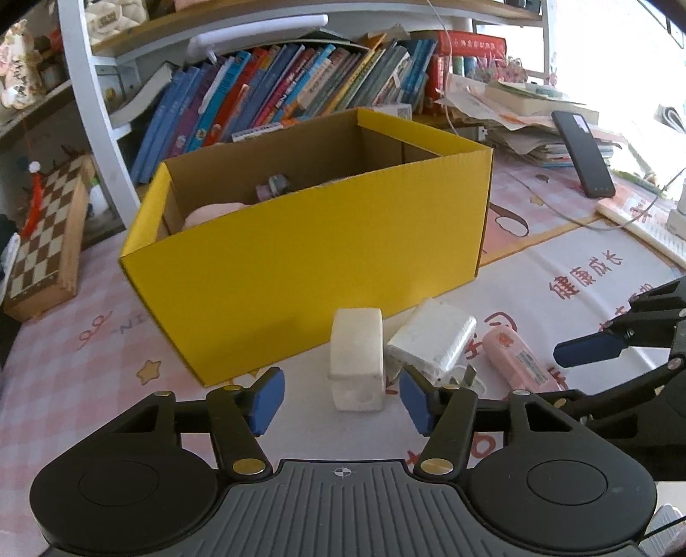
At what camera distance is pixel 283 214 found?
0.15m

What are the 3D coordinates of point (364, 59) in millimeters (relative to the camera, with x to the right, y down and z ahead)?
(38, -440, 477)

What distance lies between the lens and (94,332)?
26.7 centimetres

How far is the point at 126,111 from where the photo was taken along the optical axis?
0.36 meters

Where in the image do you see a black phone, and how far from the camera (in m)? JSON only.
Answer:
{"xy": [583, 154], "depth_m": 0.366}

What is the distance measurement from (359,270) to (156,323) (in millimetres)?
127

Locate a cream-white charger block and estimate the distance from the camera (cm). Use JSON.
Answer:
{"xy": [356, 358], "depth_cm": 17.1}

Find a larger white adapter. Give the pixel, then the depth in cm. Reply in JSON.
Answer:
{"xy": [433, 339], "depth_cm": 19.0}

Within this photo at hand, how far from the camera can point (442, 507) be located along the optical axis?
47mm

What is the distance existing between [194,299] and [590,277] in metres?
0.34

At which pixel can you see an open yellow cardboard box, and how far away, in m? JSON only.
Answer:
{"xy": [317, 257], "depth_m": 0.180}

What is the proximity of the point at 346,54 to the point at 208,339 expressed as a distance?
57.3 cm

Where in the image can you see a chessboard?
(46,236)

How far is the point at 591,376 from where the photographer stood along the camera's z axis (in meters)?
0.17

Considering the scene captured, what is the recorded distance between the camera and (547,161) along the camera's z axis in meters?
0.44

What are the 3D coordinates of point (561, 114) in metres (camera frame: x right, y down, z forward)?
(0.365, -0.304, 0.379)

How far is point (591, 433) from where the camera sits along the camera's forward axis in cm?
5.8

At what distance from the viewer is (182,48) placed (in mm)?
476

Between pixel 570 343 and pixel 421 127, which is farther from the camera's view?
pixel 421 127

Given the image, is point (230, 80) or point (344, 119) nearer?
point (344, 119)

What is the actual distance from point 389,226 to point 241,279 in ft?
0.30
